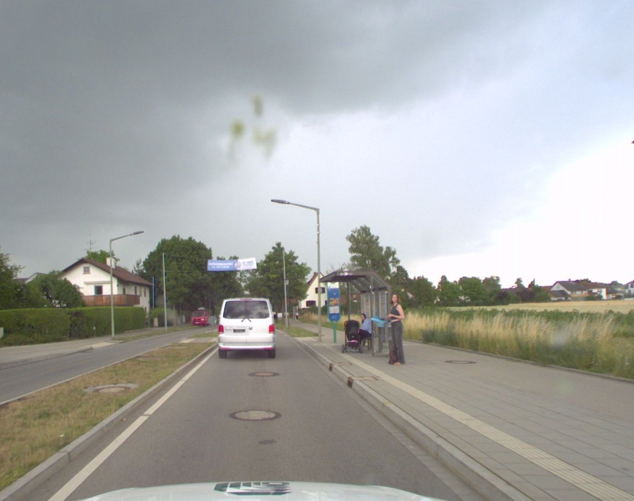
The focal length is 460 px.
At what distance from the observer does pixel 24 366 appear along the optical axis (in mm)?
13505

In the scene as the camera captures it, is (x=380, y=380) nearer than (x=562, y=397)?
No

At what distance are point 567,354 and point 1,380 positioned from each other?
13829 millimetres

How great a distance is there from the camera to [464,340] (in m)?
17.2

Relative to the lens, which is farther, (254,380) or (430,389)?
(254,380)

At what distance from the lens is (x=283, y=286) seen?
4627 cm

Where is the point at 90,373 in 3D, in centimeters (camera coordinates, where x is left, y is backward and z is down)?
(557, -1031, 295)

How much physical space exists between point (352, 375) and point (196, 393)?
10.8 ft

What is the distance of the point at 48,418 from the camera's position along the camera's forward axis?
5713 millimetres

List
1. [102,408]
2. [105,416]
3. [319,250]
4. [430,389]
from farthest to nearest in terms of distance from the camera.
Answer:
1. [319,250]
2. [430,389]
3. [102,408]
4. [105,416]

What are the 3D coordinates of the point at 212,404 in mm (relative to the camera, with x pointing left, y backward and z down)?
(1735, -7142, 2487)

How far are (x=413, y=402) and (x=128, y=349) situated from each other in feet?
55.1

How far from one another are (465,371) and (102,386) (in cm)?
782

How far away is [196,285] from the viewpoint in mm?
48431

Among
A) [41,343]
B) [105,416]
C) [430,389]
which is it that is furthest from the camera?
[41,343]

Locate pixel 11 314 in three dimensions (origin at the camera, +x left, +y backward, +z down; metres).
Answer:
(17.88, -24.22, 3.58)

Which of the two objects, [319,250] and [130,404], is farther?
[319,250]

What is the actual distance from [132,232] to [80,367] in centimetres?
1584

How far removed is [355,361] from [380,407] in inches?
208

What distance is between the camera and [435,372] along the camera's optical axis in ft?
33.0

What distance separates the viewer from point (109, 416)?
18.9 ft

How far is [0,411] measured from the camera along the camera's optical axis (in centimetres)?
618

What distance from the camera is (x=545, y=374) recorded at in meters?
10.1
